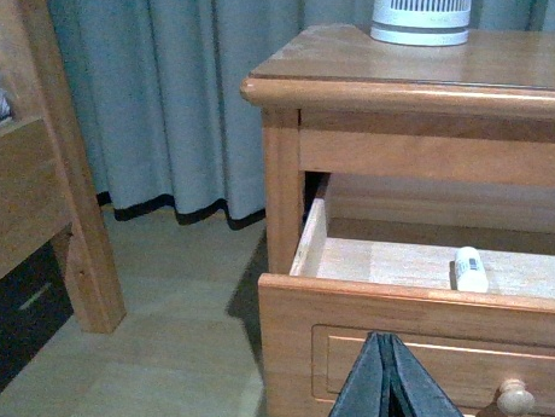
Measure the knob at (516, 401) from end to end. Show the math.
Physical size ≈ 2.3 cm
Edge pixels: (516, 380), (516, 415)
Size in the image = 415 − 380 = 35 px
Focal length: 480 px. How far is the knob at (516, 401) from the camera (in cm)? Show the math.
Depth = focal length × physical size / size in the image = 480 × 2.3 / 35 = 31.5 cm
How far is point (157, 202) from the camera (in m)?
1.231
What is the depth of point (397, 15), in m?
0.595
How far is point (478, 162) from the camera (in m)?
0.448
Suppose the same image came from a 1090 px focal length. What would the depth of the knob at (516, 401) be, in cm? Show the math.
Depth = focal length × physical size / size in the image = 1090 × 2.3 / 35 = 71.6 cm
